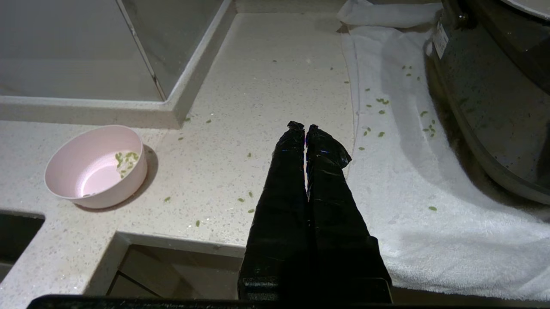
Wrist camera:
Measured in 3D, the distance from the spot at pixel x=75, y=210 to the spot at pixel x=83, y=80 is 19 centimeters.
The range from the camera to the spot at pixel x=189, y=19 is 49 centimeters.
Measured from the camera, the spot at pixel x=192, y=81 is 48 centimeters away.
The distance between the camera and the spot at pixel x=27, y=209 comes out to 37 centimeters.
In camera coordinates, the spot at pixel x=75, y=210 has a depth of 36 centimeters.
